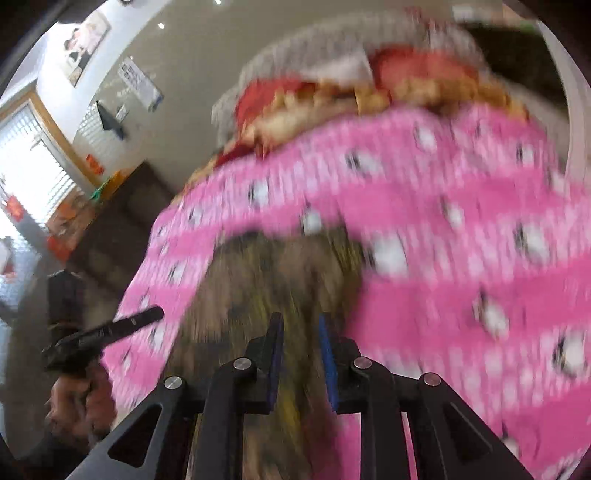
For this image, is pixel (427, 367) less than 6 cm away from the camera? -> nope
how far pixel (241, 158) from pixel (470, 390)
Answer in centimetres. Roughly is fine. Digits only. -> 55
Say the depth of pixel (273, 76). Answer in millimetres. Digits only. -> 727
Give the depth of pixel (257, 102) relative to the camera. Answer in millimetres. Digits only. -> 700
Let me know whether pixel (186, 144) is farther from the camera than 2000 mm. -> nope
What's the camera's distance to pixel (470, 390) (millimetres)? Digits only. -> 119
